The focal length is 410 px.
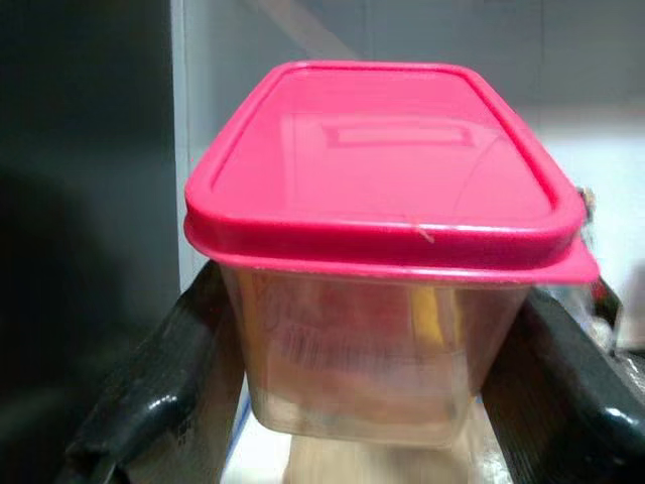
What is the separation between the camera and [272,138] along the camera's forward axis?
0.08 m

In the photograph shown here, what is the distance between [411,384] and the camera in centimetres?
8.0

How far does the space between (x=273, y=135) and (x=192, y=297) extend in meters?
0.04

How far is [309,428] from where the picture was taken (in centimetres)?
9.5

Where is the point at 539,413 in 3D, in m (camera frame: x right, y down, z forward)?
(0.033, 0.026, 0.062)

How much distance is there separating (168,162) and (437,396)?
1.994ft

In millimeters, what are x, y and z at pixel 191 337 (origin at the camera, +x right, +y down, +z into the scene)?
(-20, 14, 63)

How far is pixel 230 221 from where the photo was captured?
0.182ft

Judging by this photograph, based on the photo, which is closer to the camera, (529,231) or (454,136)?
(529,231)

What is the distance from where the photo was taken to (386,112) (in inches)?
3.61

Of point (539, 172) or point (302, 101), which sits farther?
point (302, 101)

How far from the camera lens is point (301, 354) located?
0.256 feet

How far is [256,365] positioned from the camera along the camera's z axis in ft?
0.27

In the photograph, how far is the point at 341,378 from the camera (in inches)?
3.22

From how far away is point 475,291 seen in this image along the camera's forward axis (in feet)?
0.21

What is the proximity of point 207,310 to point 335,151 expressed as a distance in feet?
0.12

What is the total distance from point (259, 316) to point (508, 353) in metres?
0.04

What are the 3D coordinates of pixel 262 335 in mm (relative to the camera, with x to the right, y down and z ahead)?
(-11, 16, 74)

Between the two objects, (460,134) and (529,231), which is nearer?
(529,231)

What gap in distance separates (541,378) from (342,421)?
45 millimetres

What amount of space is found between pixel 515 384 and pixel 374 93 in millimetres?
73
